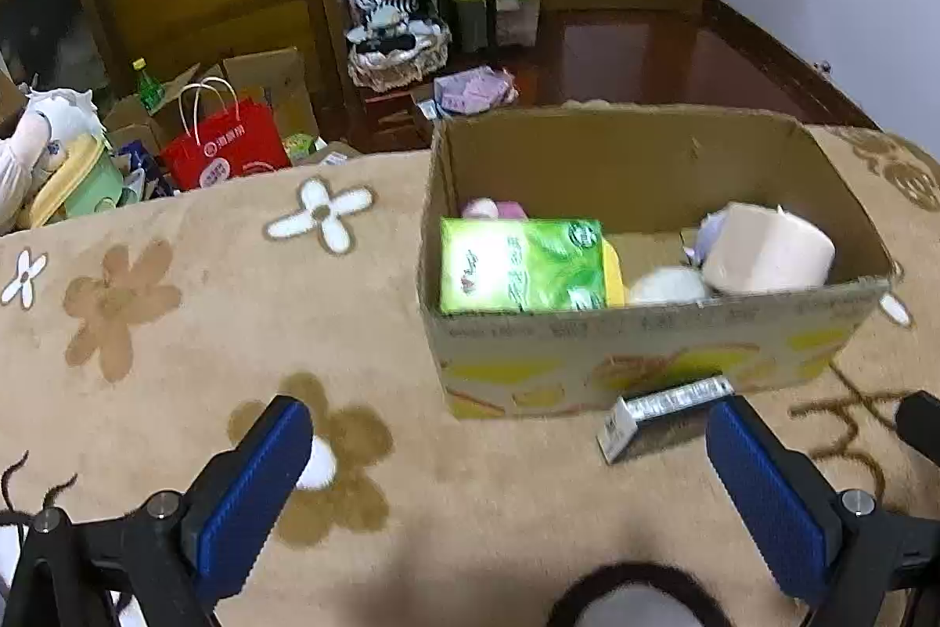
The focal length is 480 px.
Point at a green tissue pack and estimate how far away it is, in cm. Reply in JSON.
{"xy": [520, 274], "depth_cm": 20.7}
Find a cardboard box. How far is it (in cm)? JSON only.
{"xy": [641, 354], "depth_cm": 22.0}
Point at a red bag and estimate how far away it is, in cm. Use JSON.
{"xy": [228, 142], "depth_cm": 78.8}
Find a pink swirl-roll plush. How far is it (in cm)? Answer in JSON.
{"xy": [766, 249], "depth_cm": 21.5}
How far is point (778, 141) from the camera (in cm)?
29.4
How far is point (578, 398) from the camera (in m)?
0.254
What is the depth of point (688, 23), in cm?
183.1
